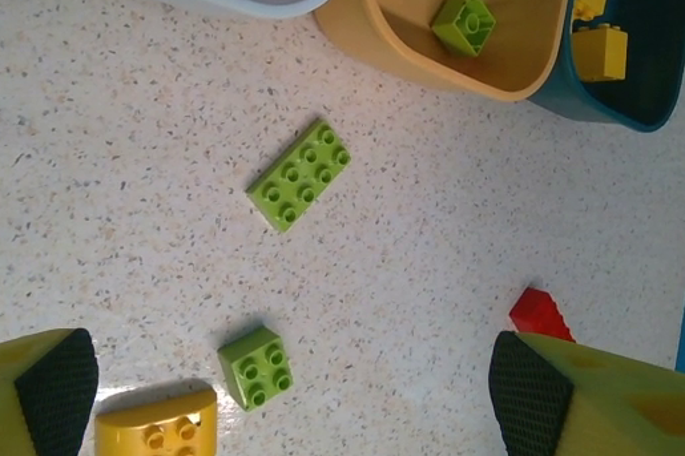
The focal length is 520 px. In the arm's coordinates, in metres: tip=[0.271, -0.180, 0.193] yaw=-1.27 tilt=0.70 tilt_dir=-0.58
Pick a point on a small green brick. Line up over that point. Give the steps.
Small green brick: pixel (256, 366)
Where the gripper would land: (86, 224)
Error right in the picture ~ 0.079 m
Error up in the picture ~ -0.079 m
Picture right, in the arm's axes = (cos(yaw), sin(yaw)) = (cos(-1.27), sin(-1.27)) = (0.296, -0.955)
Picture up, in the arm's axes = (-sin(yaw), cos(yaw)) = (0.955, 0.296)
Move = error right * picture right + error up * picture up = 0.079 * (0.296, -0.955) + (-0.079) * (0.955, 0.296) = (-0.052, -0.099) m
New position = tip + move = (0.271, -0.180) + (-0.052, -0.099) = (0.219, -0.279) m
Distance to move = sqrt((-0.052)**2 + (-0.099)**2) = 0.112 m
Lined up to begin with (within 0.02 m)? 0.112 >= 0.02, so no
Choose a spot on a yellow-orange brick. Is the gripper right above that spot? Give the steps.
Yellow-orange brick: pixel (157, 432)
Where the gripper would land: (86, 224)
Error right in the picture ~ 0.026 m
Error up in the picture ~ -0.100 m
Picture right, in the arm's axes = (cos(yaw), sin(yaw)) = (cos(-1.27), sin(-1.27)) = (0.296, -0.955)
Picture up, in the arm's axes = (-sin(yaw), cos(yaw)) = (0.955, 0.296)
Move = error right * picture right + error up * picture up = 0.026 * (0.296, -0.955) + (-0.100) * (0.955, 0.296) = (-0.088, -0.054) m
New position = tip + move = (0.271, -0.180) + (-0.088, -0.054) = (0.183, -0.234) m
Distance to move = sqrt((-0.088)**2 + (-0.054)**2) = 0.103 m
Lined up (within 0.02 m)? 0.103 >= 0.02, so no
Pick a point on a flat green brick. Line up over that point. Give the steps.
Flat green brick: pixel (299, 177)
Where the gripper would land: (86, 224)
Error right in the picture ~ 0.113 m
Error up in the picture ~ 0.019 m
Picture right, in the arm's axes = (cos(yaw), sin(yaw)) = (cos(-1.27), sin(-1.27)) = (0.296, -0.955)
Picture up, in the arm's axes = (-sin(yaw), cos(yaw)) = (0.955, 0.296)
Move = error right * picture right + error up * picture up = 0.113 * (0.296, -0.955) + 0.019 * (0.955, 0.296) = (0.052, -0.102) m
New position = tip + move = (0.271, -0.180) + (0.052, -0.102) = (0.323, -0.282) m
Distance to move = sqrt(0.052**2 + (-0.102)**2) = 0.114 m
Lined up to begin with (within 0.02 m)? 0.114 >= 0.02, so no
